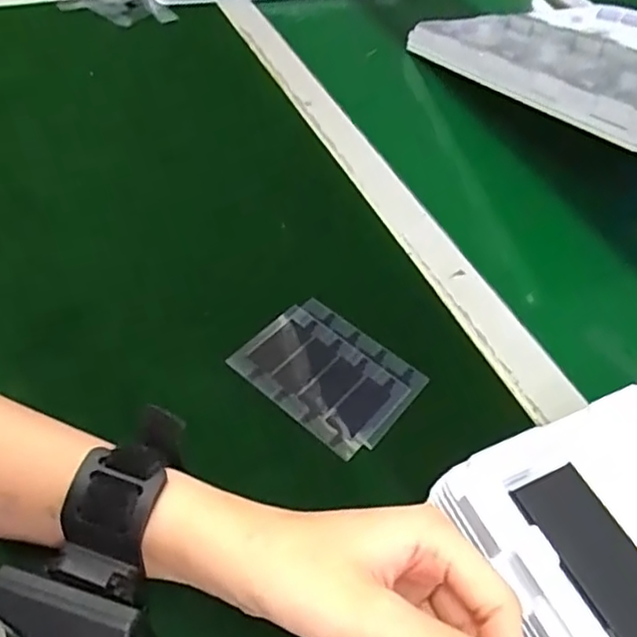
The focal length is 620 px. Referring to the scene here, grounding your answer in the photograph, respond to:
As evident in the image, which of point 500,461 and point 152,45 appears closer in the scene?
point 500,461

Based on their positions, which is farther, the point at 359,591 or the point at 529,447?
the point at 529,447

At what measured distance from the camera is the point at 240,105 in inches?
24.89

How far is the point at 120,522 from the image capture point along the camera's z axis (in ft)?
0.794

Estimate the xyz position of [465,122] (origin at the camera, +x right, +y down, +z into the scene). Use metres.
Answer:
(0.158, -0.212, 0.668)

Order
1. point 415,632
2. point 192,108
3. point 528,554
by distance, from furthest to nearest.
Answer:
point 192,108 → point 528,554 → point 415,632

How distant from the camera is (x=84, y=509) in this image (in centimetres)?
24.5

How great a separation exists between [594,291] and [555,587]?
0.449m

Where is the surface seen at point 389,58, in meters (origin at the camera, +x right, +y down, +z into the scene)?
(0.076, -0.279, 0.661)

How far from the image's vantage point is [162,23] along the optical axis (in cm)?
65.2

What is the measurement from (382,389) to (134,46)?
1.576 ft

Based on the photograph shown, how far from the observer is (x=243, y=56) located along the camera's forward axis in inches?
24.34

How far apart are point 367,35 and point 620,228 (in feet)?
1.097

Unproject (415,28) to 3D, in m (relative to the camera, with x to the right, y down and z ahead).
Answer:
(0.104, -0.312, 0.665)

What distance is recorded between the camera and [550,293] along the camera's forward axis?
0.676 m

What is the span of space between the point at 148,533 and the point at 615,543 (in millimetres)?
207

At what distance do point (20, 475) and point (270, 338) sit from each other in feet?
0.548

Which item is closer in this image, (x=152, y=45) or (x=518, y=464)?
(x=518, y=464)

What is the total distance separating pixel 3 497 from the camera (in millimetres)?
263

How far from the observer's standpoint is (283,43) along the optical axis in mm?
648

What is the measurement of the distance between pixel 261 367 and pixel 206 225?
393 millimetres

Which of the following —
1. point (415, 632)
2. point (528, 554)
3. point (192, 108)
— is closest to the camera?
point (415, 632)

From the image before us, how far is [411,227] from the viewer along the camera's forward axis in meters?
0.474
